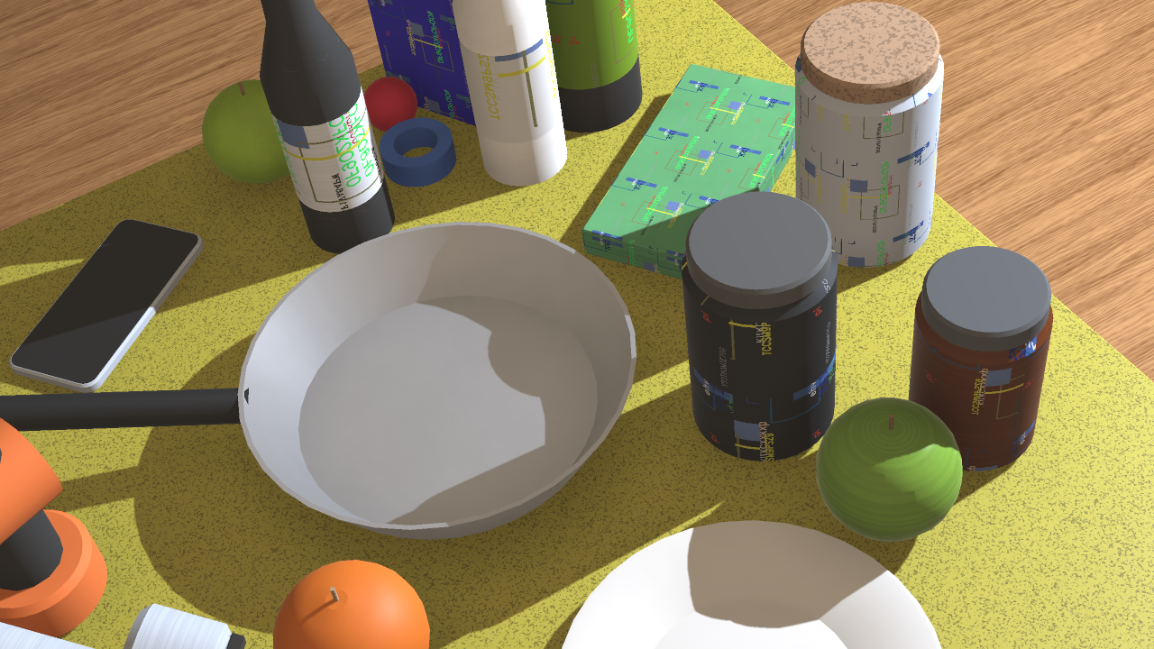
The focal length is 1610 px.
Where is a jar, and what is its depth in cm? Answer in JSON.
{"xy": [983, 351], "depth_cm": 84.1}
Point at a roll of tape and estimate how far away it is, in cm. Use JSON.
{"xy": [420, 165], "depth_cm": 111.9}
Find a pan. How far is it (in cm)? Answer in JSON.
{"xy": [412, 381], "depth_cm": 100.6}
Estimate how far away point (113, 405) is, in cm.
94.7
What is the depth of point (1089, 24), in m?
2.100
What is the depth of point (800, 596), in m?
0.870
